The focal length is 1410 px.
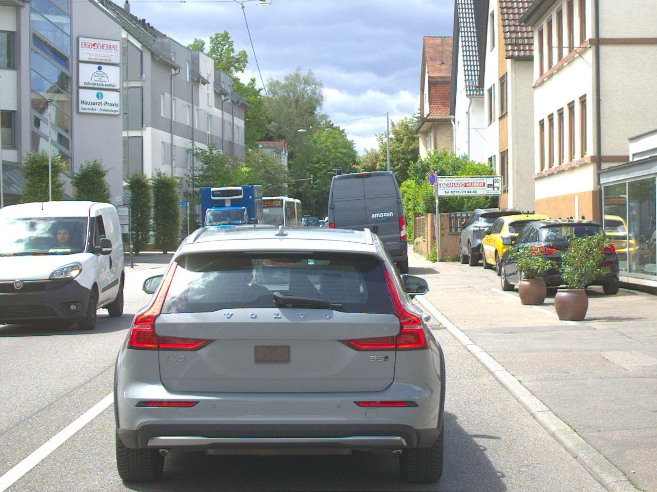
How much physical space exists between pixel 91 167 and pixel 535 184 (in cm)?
1945

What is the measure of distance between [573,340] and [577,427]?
7.50 m

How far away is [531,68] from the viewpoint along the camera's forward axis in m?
50.2

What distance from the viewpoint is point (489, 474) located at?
28.4 feet

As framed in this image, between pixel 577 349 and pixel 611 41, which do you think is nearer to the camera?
pixel 577 349

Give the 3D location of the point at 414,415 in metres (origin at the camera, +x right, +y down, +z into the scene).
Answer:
(0.44, 0.86, 7.20)

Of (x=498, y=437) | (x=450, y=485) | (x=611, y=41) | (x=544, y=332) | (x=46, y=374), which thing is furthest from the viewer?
(x=611, y=41)

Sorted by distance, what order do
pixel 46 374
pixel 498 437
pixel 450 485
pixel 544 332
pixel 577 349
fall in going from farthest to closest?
pixel 544 332, pixel 577 349, pixel 46 374, pixel 498 437, pixel 450 485

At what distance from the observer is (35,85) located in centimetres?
5746

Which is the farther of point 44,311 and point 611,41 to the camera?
point 611,41

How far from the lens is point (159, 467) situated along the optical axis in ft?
25.4

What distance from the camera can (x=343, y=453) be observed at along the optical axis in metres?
7.15

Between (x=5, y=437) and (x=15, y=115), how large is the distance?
3930 cm

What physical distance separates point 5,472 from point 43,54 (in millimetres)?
50833

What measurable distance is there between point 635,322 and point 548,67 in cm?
2538

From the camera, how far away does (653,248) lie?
29631 millimetres

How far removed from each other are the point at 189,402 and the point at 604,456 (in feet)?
10.3

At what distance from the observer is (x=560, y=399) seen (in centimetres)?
1198

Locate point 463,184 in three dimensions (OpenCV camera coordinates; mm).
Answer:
(4886, -2212, 50809)

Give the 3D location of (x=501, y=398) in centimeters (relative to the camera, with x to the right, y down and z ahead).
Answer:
(152, 133, 1232)

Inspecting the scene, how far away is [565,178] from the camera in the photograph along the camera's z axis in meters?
40.9

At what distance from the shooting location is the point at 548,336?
18.3 meters
